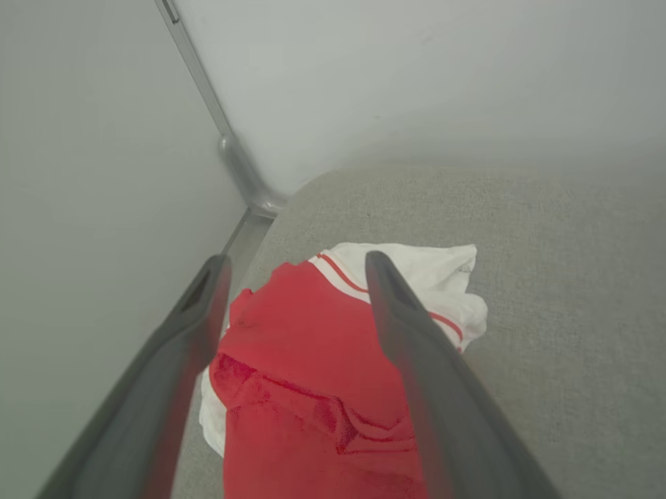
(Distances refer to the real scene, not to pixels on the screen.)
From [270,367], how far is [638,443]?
0.641 ft

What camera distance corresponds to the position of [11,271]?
13.39 inches

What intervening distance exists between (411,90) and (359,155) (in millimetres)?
155

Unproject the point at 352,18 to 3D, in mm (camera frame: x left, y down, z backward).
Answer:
(-24, -283, -401)

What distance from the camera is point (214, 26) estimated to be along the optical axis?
472mm

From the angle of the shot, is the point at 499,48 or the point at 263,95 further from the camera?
the point at 263,95

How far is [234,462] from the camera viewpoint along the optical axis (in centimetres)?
16.7

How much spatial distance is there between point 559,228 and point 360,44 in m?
0.325

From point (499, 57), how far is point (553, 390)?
1.171 feet

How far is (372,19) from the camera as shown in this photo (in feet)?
1.291

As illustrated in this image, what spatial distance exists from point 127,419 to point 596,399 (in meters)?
0.233

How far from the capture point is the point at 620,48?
1.090 feet

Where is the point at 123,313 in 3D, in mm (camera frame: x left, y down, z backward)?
(317, 98, -496)

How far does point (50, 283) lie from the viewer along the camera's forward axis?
15.17 inches

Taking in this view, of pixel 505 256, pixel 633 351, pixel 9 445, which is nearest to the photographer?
pixel 633 351

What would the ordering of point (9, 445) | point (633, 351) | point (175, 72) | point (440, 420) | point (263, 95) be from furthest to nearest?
point (263, 95) → point (175, 72) → point (9, 445) → point (633, 351) → point (440, 420)

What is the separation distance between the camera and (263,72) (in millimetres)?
514

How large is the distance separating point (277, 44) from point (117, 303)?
443 mm

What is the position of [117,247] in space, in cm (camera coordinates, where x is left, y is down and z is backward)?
(30.4, -0.2, -45.9)

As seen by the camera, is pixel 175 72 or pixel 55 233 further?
pixel 175 72

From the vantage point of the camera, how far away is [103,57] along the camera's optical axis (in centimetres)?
37.1

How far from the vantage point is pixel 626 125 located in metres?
0.391

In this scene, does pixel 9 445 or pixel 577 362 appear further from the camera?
pixel 9 445
